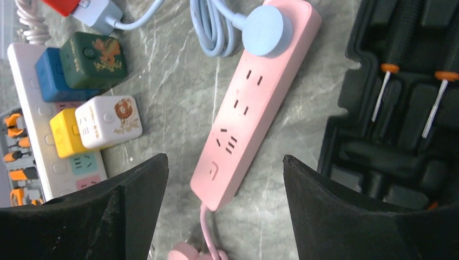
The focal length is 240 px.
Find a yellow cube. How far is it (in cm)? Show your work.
Location: (64, 128)
Edges: (60, 112), (73, 153)
Size in the image = sqrt((73 - 60)^2 + (153 - 112)^2) = 43 px
Actual size: about 5.6 cm
Depth = focal length * actual size / size in the image = 240 * 5.6 / 43 = 31.3 cm
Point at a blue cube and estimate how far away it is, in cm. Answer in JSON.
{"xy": [58, 92], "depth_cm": 30.6}
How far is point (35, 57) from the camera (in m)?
0.34
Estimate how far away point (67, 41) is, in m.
0.29
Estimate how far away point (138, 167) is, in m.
0.12
